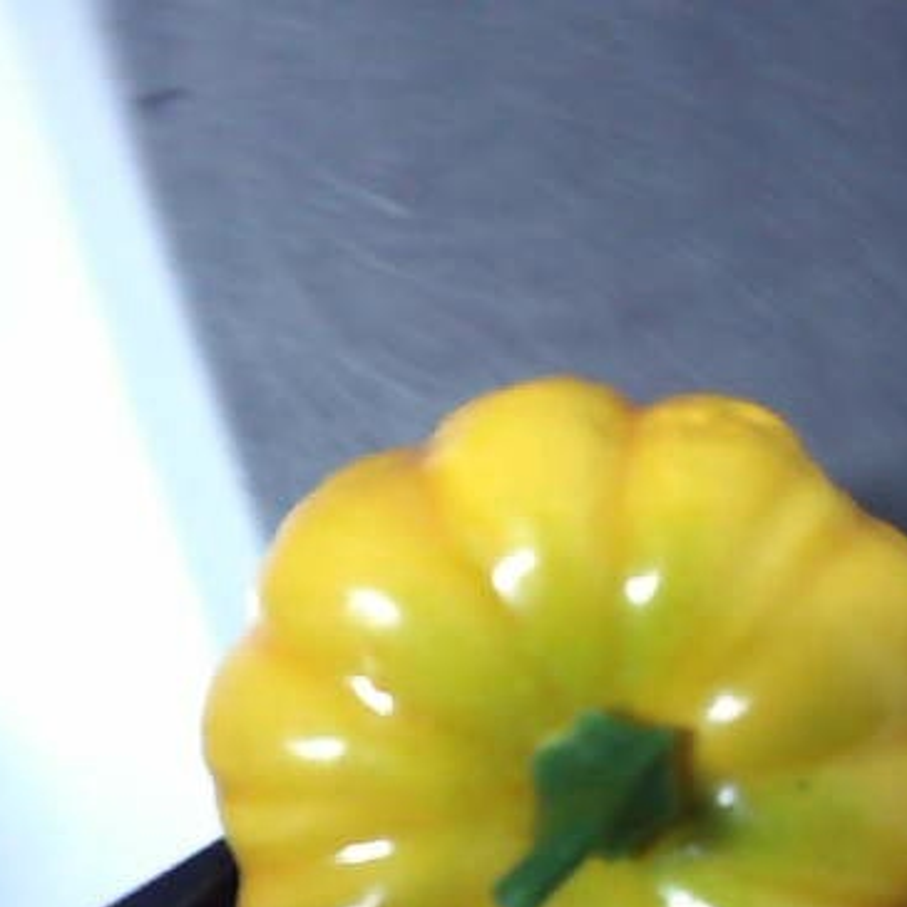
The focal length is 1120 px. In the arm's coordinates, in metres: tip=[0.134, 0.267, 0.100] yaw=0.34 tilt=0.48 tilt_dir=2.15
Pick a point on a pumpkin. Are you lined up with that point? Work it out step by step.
Pumpkin: at (602, 771)
Spot straight below the gripper: (602, 862)
Offset right in the image ≈ 0.003 m
Offset up in the image ≈ 0.012 m
Image right, in the arm's axes = (cos(yaw), sin(yaw)) = (cos(0.34), sin(0.34)) = (0.943, 0.333)
Image up, in the arm's axes = (-sin(yaw), cos(yaw)) = (-0.333, 0.943)
Move = offset right × image right + offset up × image up = 0.003 × (0.943, 0.333) + 0.012 × (-0.333, 0.943) = (-0.001, 0.012) m
Goal = tip + move = (0.134, 0.267) + (-0.001, 0.012) = (0.133, 0.279) m
Length of the move = √((-0.001)² + 0.012²) = 0.012 m
Lined up (within 0.02 m)? 0.012 < 0.02, so yes
